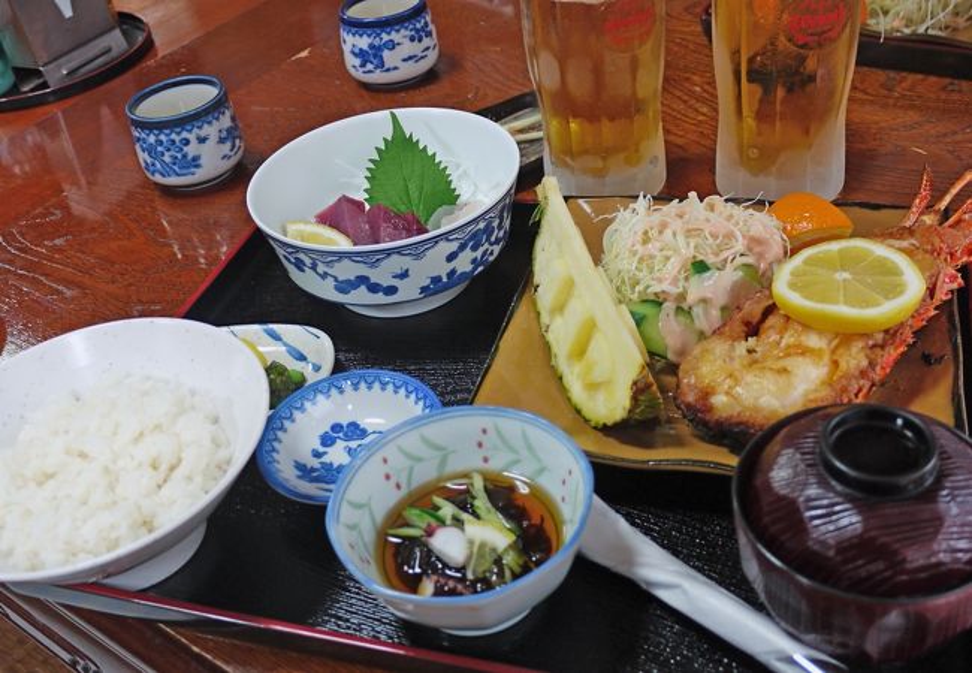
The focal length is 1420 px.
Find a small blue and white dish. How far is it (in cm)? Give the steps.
Location: (334, 428)
Edges: (262, 473), (414, 379)
Apparent size = √((414 - 262)² + (473 - 379)²) = 179 px
True size ≈ 8.8 cm
Depth = focal length × true size / apparent size = 1420 × 8.8 / 179 = 69.8 cm
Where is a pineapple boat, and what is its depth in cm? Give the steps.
Location: (586, 323)
Edges: (539, 186), (625, 419)
Apparent size = √((625 - 539)² + (419 - 186)²) = 248 px
True size ≈ 12.0 cm
Depth = focal length × true size / apparent size = 1420 × 12.0 / 248 = 68.7 cm
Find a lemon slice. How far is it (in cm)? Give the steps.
Location: (848, 286)
Edges: (773, 286), (923, 286)
Apparent size = 923 - 773 = 150 px
True size ≈ 6.9 cm
Depth = focal length × true size / apparent size = 1420 × 6.9 / 150 = 65.3 cm
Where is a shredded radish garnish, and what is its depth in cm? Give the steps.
Location: (684, 243)
Edges: (601, 259), (781, 229)
Apparent size = √((781 - 601)² + (259 - 229)²) = 182 px
True size ≈ 9.5 cm
Depth = focal length × true size / apparent size = 1420 × 9.5 / 182 = 74.1 cm
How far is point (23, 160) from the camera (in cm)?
105.9
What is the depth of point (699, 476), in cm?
63.6
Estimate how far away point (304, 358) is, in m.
0.753
